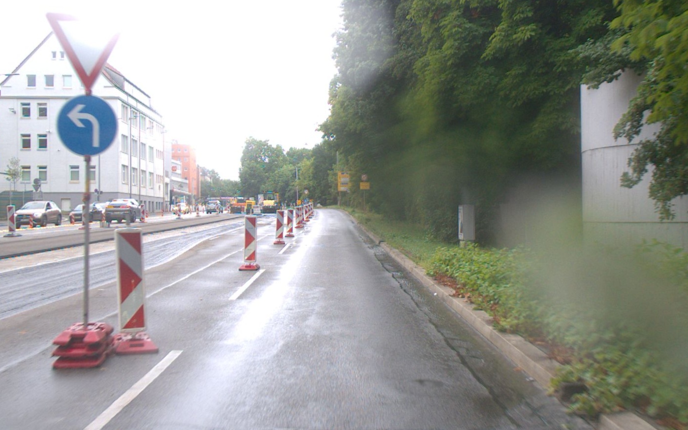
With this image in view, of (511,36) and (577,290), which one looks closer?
(577,290)

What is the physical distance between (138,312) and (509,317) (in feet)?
13.9

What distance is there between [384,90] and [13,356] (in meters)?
24.8

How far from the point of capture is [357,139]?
53.4 metres

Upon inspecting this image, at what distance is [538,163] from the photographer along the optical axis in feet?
64.9

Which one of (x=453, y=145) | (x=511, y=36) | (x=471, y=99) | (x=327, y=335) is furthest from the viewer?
(x=453, y=145)

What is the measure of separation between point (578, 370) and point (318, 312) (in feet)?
18.5

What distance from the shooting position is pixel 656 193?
1342 cm

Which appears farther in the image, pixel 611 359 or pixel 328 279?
pixel 328 279

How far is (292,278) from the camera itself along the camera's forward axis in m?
16.5

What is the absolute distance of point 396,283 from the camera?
15476 millimetres

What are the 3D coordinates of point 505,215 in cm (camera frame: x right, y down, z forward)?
(528, 2, 2589)

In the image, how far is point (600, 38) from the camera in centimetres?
1841

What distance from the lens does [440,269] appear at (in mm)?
15947

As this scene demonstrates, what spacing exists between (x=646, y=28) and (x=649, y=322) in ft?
9.17

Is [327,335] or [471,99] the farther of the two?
[471,99]

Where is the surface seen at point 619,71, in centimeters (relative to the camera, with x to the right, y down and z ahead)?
(570, -282, 1628)

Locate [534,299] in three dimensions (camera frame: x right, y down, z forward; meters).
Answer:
(2.00, 0.84, 8.32)

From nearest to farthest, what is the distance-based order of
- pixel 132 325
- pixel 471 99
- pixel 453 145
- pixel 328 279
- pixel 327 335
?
pixel 132 325, pixel 327 335, pixel 328 279, pixel 471 99, pixel 453 145

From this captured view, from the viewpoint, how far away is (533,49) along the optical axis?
21.7 meters

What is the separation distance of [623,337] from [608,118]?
10989mm

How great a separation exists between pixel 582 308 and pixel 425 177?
2141 cm

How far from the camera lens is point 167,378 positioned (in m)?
7.26
